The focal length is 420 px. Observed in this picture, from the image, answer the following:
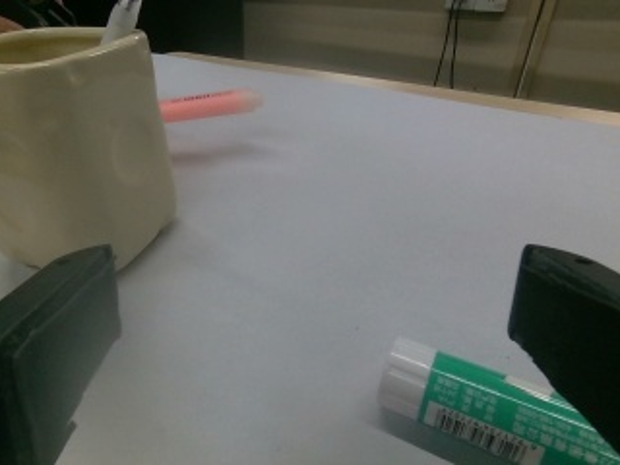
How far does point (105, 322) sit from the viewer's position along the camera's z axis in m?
0.08

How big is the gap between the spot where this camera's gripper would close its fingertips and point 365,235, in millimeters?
134

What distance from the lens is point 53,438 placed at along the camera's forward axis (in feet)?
0.20

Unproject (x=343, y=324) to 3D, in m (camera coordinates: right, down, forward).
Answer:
(0.015, 0.041, 0.189)

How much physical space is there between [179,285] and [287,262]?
5.7cm

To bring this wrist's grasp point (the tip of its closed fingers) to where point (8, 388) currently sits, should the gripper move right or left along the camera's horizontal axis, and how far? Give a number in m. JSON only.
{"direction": "left", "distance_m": 0.040}

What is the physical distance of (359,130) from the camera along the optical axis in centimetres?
36.4

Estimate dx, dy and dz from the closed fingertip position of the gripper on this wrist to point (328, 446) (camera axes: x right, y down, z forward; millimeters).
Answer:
(7, 67, 32)

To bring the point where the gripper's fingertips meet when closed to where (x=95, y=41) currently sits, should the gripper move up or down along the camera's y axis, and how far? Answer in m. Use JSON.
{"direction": "up", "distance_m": 0.103}

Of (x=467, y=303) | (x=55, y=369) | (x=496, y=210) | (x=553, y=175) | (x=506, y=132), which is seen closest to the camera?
(x=55, y=369)

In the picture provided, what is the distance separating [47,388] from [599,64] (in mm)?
1562

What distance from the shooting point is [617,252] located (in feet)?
0.76

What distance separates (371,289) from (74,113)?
0.15 metres

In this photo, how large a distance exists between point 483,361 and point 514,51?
55.61 inches

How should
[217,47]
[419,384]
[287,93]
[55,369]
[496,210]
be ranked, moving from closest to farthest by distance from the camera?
[55,369], [419,384], [496,210], [287,93], [217,47]

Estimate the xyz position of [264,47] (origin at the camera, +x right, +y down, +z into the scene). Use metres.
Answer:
(-0.183, -0.734, 1.656)

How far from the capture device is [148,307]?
195mm

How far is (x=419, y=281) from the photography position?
21.3cm

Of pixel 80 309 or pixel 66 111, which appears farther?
pixel 66 111

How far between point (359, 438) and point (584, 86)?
1489 millimetres

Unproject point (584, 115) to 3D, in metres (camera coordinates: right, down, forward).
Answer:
(0.274, -0.118, 0.445)

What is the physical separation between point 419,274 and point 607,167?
189mm

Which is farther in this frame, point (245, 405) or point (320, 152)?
point (320, 152)

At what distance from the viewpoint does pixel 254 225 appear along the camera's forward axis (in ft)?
0.82

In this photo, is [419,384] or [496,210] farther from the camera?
[496,210]

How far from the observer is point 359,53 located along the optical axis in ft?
4.95

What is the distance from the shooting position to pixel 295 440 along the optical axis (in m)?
0.14
